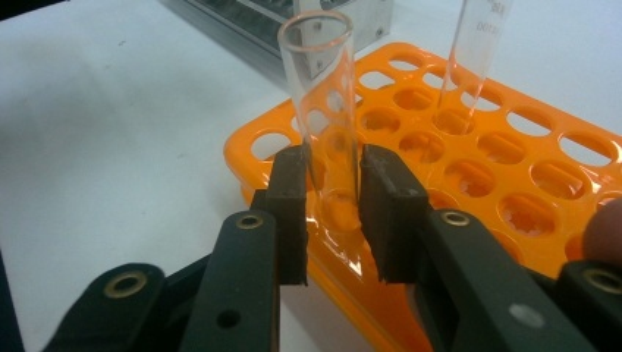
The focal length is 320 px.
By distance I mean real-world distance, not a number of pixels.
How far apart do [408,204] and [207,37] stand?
292 millimetres

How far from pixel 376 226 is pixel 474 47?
0.258 ft

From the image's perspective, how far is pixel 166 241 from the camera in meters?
0.168

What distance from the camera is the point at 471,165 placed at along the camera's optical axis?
0.126 metres

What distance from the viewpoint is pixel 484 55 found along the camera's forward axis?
0.377 feet

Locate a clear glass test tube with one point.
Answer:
(319,94)

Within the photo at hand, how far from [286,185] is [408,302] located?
0.044 metres

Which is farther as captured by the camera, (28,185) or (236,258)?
(28,185)

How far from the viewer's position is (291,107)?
0.153 metres

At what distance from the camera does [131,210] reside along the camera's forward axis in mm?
182

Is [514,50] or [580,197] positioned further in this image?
[514,50]

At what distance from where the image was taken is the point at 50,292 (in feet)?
0.509

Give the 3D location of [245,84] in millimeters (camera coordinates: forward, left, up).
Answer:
(251, 51, 72)

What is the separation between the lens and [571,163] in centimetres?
12.1

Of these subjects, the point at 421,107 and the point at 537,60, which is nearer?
the point at 421,107

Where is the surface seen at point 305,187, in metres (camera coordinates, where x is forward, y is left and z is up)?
(0.081, 0.001, -0.003)

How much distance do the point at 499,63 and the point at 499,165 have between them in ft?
0.545

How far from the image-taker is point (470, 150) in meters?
0.129
